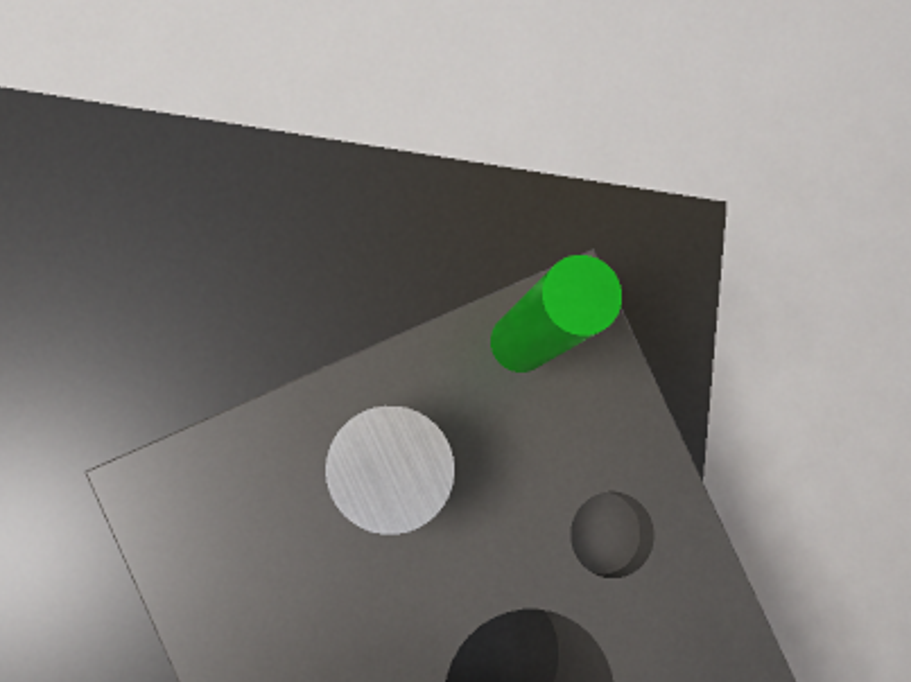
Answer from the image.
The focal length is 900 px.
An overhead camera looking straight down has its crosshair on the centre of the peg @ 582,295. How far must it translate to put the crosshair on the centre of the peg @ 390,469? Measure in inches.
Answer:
1.7
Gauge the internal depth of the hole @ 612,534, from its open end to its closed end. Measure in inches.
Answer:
0.4
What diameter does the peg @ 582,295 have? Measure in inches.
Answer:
0.6
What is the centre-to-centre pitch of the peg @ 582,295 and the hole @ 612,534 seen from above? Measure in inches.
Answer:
1.9
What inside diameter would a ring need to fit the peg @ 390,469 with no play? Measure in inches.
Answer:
1.0
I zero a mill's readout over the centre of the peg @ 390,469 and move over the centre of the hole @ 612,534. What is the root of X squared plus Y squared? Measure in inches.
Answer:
2.1
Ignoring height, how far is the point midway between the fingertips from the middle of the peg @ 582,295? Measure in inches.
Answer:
3.5
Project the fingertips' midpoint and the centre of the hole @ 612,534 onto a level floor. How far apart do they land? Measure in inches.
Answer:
2.8
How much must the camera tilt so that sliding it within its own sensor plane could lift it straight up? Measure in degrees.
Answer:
78
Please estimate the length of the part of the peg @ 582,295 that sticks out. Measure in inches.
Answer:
2.0
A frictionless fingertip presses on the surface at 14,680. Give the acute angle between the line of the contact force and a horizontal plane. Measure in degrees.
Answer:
90
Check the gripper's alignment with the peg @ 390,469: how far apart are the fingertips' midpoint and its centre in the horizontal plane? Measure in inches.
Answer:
2.0
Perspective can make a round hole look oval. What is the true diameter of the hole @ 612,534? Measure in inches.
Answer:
0.8
